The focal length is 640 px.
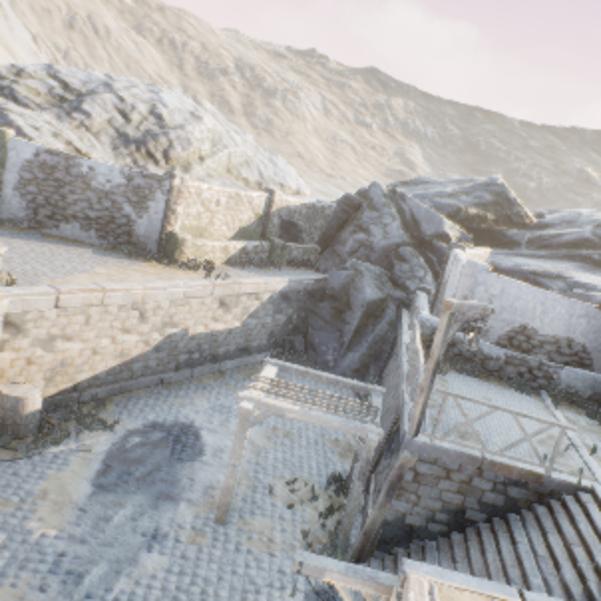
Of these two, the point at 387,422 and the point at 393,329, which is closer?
the point at 387,422

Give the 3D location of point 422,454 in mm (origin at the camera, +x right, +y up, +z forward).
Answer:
(2625, -3257, 13124)

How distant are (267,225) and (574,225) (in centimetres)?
1751

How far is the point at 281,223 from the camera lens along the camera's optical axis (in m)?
30.3

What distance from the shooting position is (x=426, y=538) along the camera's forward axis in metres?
13.5

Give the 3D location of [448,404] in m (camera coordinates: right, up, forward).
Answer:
(3.79, -2.65, 15.66)

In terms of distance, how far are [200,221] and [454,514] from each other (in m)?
16.3

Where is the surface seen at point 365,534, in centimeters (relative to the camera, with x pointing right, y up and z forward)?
(146, -508, 1362)

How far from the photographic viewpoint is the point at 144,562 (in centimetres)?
1275

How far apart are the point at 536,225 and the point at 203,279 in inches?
857

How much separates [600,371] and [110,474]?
14144 mm

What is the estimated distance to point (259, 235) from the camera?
95.8 ft

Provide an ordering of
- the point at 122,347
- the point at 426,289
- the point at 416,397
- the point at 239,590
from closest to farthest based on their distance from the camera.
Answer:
the point at 239,590 → the point at 416,397 → the point at 122,347 → the point at 426,289

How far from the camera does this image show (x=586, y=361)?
18770mm

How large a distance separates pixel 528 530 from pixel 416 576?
4.87 m

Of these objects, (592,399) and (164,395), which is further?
(164,395)

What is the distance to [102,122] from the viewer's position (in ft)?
102

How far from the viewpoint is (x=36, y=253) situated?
2086 centimetres

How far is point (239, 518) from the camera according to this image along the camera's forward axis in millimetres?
14860

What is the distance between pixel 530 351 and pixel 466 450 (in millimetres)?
7461

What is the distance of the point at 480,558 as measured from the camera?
12.2 metres

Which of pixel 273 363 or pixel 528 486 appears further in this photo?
pixel 273 363

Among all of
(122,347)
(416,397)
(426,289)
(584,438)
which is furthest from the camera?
(426,289)
